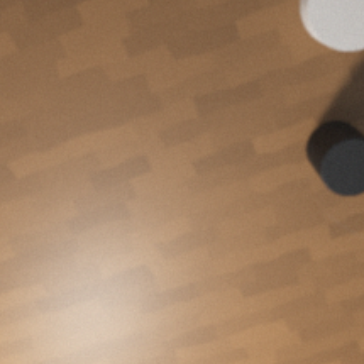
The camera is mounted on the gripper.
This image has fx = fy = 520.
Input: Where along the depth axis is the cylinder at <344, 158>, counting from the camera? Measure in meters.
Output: 0.345 m.
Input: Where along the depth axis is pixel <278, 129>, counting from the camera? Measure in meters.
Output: 0.381 m.
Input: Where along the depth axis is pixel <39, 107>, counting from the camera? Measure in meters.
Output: 0.372 m.
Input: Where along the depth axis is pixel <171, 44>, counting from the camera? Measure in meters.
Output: 0.356 m.
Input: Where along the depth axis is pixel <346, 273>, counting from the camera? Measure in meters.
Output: 0.430 m.
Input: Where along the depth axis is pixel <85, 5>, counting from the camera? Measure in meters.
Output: 0.345 m.
